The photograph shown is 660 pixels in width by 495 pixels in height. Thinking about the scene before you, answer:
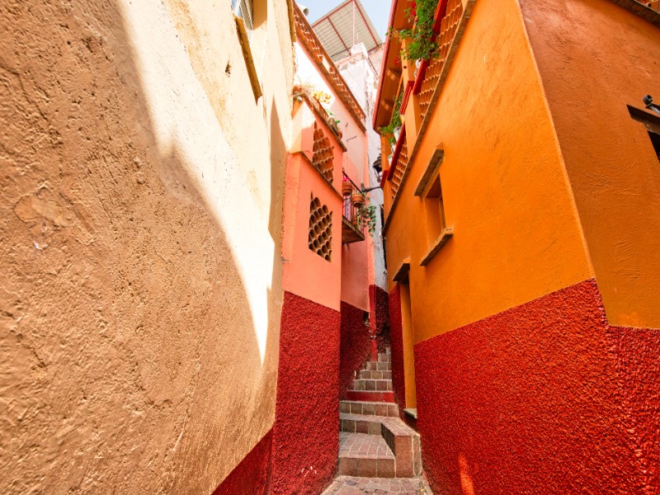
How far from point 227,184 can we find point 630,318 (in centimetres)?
241

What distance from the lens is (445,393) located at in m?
3.48

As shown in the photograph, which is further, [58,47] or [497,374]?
[497,374]

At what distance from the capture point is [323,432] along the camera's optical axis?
4191 mm

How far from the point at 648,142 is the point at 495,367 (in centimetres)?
192

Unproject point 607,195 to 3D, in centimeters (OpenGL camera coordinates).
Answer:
(165, 31, -185)

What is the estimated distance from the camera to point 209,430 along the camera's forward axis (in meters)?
1.73

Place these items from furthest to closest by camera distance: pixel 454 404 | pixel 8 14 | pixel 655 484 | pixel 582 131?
1. pixel 454 404
2. pixel 582 131
3. pixel 655 484
4. pixel 8 14

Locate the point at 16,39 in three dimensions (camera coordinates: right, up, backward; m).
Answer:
(-0.73, 0.48, -0.72)

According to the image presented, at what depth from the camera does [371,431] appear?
5484 millimetres

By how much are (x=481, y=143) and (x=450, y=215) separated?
959mm

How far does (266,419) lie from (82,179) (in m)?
2.78

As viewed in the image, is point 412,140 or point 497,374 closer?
point 497,374

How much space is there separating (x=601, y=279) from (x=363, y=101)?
482 inches

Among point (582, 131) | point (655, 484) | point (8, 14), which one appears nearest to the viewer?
point (8, 14)

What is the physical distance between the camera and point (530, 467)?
1.98 meters

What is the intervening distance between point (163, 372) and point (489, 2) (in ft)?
12.5

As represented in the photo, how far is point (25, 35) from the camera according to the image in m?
0.74

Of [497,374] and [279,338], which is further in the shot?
[279,338]

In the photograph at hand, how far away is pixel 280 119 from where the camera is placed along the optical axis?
4.12 m

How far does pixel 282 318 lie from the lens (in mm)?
3668

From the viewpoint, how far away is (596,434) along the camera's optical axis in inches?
60.5

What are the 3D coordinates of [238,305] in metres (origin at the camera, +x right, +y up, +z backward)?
(-0.66, -0.42, -2.27)
